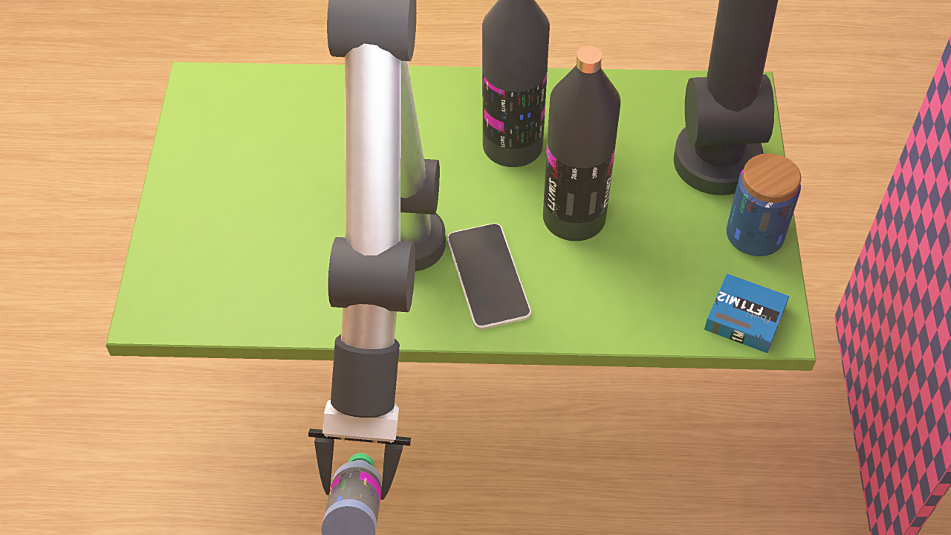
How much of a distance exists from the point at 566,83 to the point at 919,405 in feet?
2.765

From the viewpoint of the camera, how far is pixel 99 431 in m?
2.314

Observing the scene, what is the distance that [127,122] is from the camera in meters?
2.762

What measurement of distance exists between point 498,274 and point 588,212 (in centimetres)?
14.6

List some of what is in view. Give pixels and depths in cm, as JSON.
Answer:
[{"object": "phone", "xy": [488, 276], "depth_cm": 166.5}, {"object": "bottle", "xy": [580, 149], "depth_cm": 155.4}]

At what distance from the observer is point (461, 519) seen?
220.8 centimetres

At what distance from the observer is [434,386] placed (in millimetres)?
2366

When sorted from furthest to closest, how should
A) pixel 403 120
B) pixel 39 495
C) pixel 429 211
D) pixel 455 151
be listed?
pixel 39 495, pixel 455 151, pixel 429 211, pixel 403 120

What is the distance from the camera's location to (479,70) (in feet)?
6.228

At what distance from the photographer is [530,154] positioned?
1774 millimetres

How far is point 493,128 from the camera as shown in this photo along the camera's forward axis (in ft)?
5.692

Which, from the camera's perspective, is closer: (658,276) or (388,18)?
(388,18)

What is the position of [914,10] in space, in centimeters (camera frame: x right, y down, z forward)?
(103.7, -60.9, 295.2)

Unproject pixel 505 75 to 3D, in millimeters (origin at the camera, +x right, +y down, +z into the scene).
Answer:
(39, -252, 1638)

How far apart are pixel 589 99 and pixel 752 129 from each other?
0.928ft

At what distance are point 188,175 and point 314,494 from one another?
716mm

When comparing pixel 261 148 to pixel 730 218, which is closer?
pixel 730 218

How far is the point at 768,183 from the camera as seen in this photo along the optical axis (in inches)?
62.86
